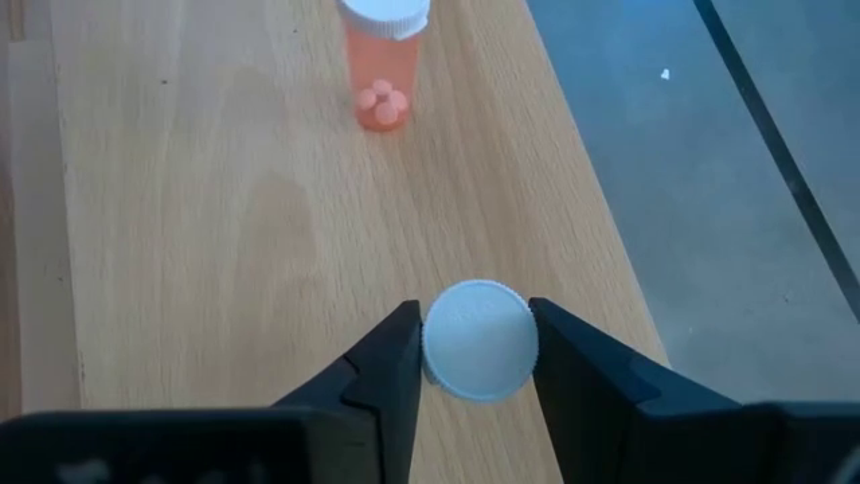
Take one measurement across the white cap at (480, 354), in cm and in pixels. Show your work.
Actual size ≈ 2.6 cm
Endpoints: (480, 280), (480, 401)
Apparent size = 401 - 280 = 121 px
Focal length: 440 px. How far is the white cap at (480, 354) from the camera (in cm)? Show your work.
Distance from the camera = focal length * actual size / apparent size = 440 * 2.6 / 121 = 9.5 cm
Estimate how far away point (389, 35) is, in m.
0.122
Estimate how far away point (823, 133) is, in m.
1.479
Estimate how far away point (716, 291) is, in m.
1.266
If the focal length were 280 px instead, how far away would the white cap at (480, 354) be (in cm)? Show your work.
Distance from the camera = focal length * actual size / apparent size = 280 * 2.6 / 121 = 6.0 cm
